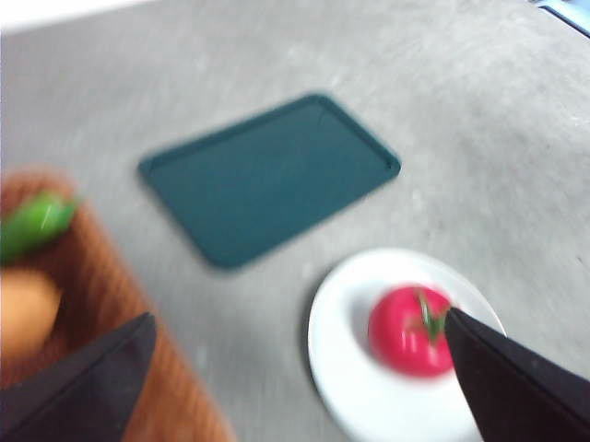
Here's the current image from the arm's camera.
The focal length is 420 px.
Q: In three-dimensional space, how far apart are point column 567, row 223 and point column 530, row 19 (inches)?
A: roughly 20.7 inches
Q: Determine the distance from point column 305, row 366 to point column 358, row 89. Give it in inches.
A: roughly 15.6 inches
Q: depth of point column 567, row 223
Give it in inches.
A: roughly 20.3 inches
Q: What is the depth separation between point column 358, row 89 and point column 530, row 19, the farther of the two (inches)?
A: roughly 9.4 inches
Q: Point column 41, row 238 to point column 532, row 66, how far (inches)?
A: roughly 30.3 inches
